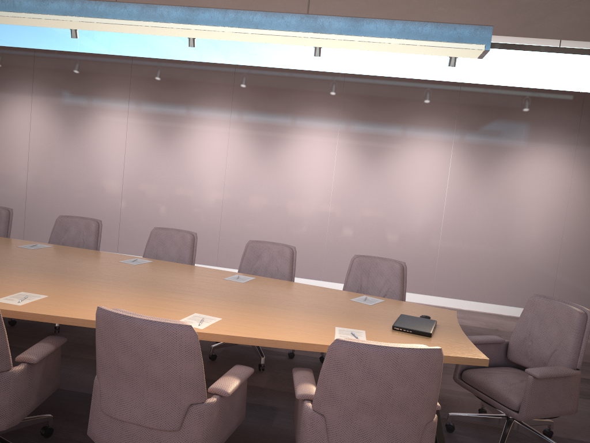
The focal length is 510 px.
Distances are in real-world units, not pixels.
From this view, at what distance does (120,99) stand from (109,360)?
242 inches

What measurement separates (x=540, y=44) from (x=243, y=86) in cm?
409

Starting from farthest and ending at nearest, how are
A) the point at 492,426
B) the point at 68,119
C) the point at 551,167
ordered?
the point at 68,119, the point at 551,167, the point at 492,426

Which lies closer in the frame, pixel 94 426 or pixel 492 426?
pixel 94 426

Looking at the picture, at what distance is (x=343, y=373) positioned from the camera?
208 cm

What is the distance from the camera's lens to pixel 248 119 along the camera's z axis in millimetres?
7273

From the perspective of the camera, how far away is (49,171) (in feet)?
25.5

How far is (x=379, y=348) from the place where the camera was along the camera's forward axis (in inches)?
79.9

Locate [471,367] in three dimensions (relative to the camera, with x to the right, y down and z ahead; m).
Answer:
(1.20, 0.99, 3.47)

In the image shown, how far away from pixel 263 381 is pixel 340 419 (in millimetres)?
1862

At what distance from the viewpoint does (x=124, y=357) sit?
2.12 m

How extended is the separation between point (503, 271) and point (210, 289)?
484cm

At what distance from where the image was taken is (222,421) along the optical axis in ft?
7.52

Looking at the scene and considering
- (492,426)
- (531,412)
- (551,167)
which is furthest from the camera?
(551,167)

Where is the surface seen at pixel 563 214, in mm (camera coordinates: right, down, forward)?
(3555, -88, 6758)

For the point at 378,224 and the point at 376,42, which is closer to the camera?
the point at 376,42

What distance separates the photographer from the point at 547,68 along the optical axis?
22.8 feet

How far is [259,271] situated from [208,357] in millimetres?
855

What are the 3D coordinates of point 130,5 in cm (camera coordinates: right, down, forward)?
(-102, -134, 317)

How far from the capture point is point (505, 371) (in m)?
3.38

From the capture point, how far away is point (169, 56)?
7.71 meters

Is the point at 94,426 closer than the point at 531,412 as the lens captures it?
Yes

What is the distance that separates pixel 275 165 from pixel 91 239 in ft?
10.1
